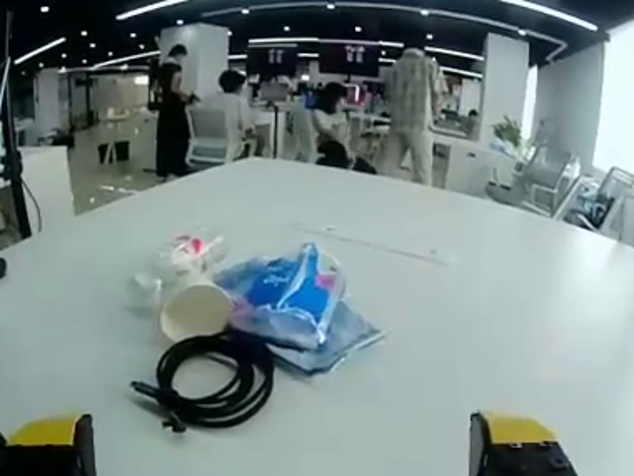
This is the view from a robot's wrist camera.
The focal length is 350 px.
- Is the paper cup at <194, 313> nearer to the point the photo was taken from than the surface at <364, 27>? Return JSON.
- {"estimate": true}
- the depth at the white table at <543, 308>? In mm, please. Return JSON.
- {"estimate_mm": 468}
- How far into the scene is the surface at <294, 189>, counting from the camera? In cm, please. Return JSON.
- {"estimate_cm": 93.7}
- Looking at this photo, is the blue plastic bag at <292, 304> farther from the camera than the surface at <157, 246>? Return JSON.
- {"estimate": false}
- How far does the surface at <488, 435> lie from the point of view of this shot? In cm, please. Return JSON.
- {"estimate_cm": 8.4}
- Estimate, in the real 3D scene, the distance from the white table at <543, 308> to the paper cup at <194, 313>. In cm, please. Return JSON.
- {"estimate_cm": 50.3}
